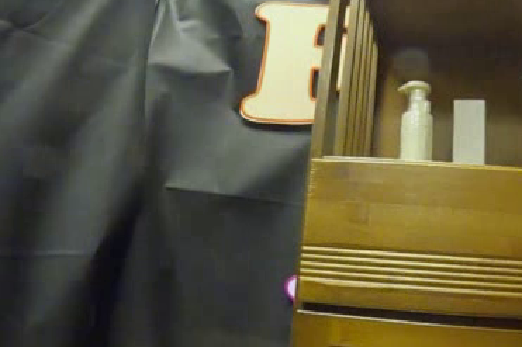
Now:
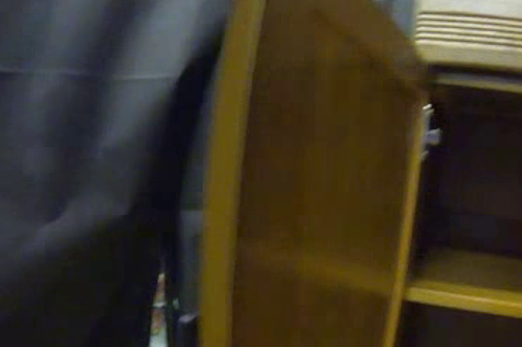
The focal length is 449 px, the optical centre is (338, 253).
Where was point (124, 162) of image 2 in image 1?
[48, 337]
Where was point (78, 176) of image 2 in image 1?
out of view
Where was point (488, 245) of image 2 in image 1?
out of view
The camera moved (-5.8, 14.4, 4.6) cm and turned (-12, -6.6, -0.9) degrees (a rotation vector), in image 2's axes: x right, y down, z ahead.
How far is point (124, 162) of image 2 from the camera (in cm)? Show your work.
Same point in image 1: (48, 337)
Lens distortion: too large to triangulate
Estimated depth ≈ 52.7 cm
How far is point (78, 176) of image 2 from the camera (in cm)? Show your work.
Same point in image 1: out of view, so can't triangulate
Estimated depth ≈ 47.5 cm
